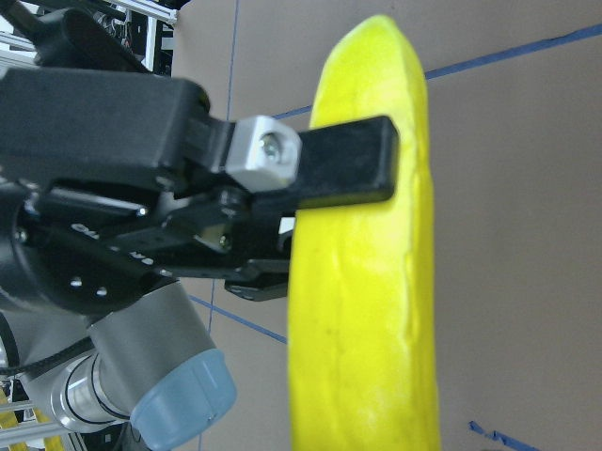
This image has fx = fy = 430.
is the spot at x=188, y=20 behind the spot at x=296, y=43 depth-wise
yes

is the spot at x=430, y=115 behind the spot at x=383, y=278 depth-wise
yes

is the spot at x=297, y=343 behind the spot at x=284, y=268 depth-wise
no

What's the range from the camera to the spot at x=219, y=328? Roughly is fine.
It's roughly 94 cm from the lens.

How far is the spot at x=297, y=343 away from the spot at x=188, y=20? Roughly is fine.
About 129 cm.

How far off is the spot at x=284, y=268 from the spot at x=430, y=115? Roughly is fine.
I get 39 cm.

